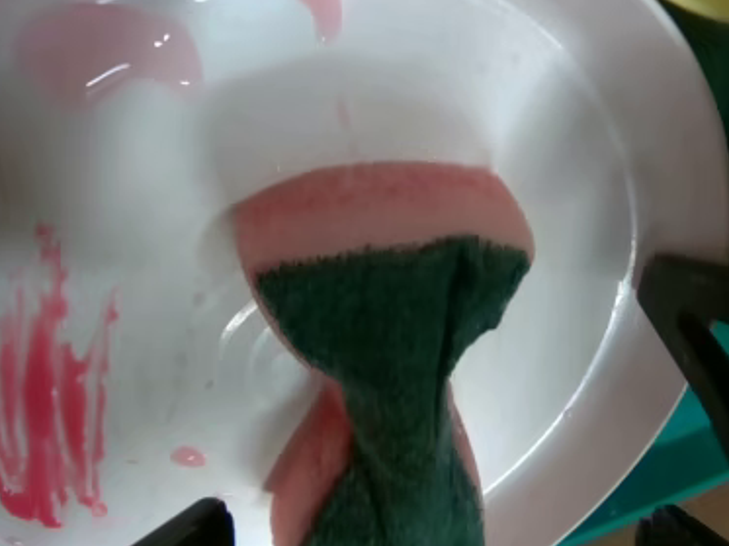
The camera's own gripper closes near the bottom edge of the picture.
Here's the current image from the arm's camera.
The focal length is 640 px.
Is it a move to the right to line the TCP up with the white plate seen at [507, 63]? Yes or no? Yes
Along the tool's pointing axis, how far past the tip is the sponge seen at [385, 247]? 2.4 cm
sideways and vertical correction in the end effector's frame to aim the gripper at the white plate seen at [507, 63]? Right 1.4 cm and up 6.1 cm
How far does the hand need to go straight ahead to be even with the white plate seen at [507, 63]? 5.6 cm
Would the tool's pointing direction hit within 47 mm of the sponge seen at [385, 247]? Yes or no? Yes
